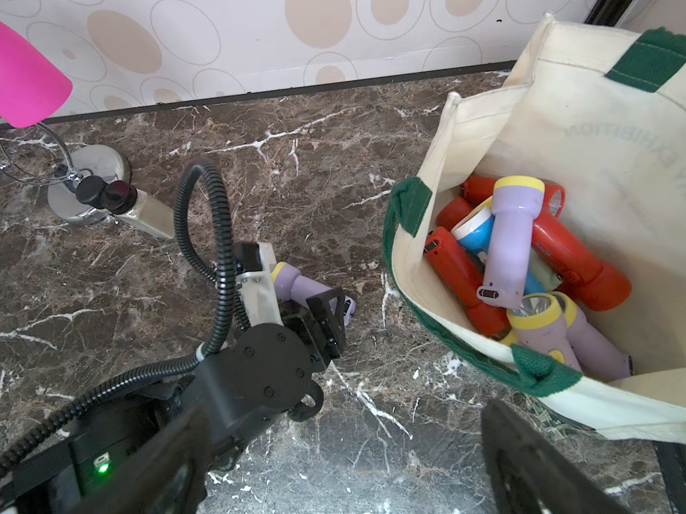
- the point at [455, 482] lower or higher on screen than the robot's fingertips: lower
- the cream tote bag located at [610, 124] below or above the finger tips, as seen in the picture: above
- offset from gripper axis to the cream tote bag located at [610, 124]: 24.3 cm to the right, 6.3 cm up
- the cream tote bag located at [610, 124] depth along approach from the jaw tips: 23.3 cm
